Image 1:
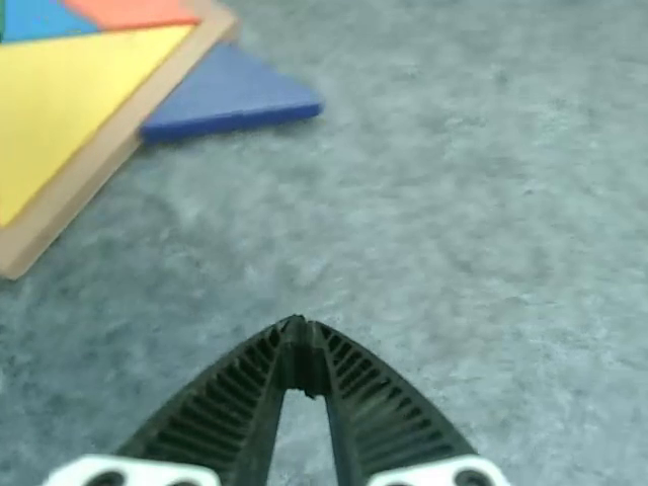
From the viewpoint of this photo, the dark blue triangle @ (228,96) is 0.170 meters away.
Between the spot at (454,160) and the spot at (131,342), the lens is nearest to the spot at (131,342).
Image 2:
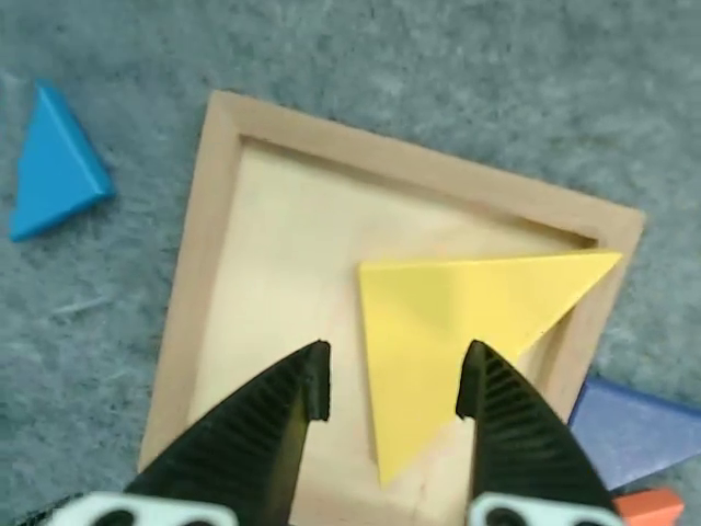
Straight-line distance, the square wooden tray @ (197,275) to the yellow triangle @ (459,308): 0.078 meters.
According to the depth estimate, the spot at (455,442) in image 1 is 0.082 meters from the camera.
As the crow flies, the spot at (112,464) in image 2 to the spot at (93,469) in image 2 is 0.008 meters.
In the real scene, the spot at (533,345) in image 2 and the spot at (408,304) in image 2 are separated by 0.038 meters, point to point.
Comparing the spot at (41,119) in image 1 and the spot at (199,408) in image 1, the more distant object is the spot at (41,119) in image 1.
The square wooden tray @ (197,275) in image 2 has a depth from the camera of 0.149 meters.
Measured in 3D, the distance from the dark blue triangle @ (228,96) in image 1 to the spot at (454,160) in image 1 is 0.090 meters.
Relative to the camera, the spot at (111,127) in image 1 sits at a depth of 0.158 meters.
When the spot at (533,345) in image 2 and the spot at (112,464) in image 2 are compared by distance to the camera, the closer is the spot at (533,345) in image 2.
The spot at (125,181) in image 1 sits 0.161 meters from the camera.
